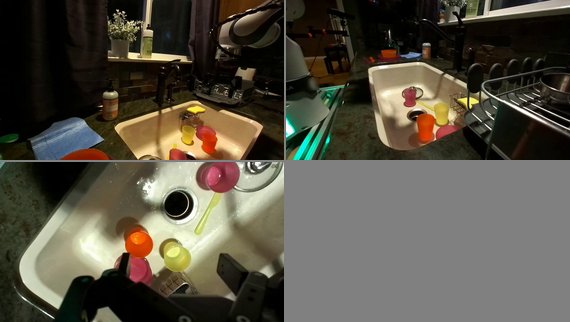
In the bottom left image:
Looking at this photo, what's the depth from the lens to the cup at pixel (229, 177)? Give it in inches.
Roughly 16.5 inches.

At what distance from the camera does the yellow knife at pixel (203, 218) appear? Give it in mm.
Roughly 506 millimetres.

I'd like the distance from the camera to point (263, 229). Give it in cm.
Roughly 51.5 centimetres.

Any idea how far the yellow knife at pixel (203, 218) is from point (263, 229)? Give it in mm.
Roughly 195 millimetres.

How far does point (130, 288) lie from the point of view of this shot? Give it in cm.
Roughly 9.3 centimetres.

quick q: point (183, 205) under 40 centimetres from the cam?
No.

